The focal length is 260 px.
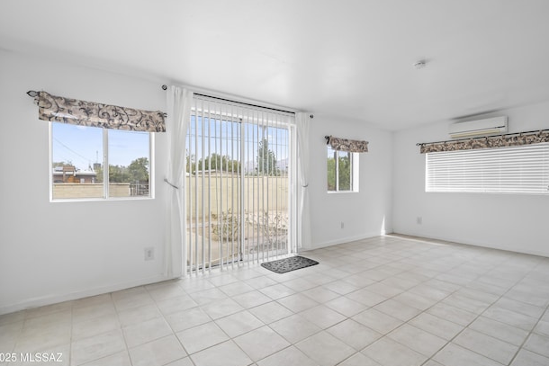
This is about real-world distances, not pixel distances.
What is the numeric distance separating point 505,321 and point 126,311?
3.44 meters

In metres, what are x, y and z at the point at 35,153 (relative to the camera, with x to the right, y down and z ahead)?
(-2.35, -0.29, 2.57)

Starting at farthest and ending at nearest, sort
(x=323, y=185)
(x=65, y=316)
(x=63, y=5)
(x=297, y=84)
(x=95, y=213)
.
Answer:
(x=323, y=185), (x=297, y=84), (x=95, y=213), (x=65, y=316), (x=63, y=5)

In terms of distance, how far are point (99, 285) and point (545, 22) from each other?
4744mm

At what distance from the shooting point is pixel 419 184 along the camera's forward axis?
5.86 metres

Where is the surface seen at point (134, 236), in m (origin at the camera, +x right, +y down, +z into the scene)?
(-1.64, 0.62, 3.08)

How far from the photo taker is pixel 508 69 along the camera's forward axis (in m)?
2.95

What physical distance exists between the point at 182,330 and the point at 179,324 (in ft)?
0.36

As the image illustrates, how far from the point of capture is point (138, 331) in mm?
2168

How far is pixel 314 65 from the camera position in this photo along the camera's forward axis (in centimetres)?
285

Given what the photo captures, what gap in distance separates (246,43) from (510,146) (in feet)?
15.7

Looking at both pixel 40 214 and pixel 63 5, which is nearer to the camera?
pixel 63 5

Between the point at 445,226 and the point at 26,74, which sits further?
the point at 445,226

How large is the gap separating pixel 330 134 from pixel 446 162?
252 centimetres

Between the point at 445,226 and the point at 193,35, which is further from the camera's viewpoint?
the point at 445,226

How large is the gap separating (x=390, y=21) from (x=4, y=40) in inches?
129

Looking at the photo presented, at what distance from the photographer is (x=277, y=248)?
173 inches

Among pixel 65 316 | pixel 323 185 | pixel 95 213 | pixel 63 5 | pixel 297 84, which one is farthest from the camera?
pixel 323 185

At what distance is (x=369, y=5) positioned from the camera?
6.25 ft

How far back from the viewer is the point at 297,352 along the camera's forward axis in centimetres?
191

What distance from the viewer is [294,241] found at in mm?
4583

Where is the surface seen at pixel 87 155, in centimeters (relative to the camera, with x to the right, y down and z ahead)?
(-207, -31, 290)

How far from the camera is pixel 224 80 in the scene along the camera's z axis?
10.6 ft
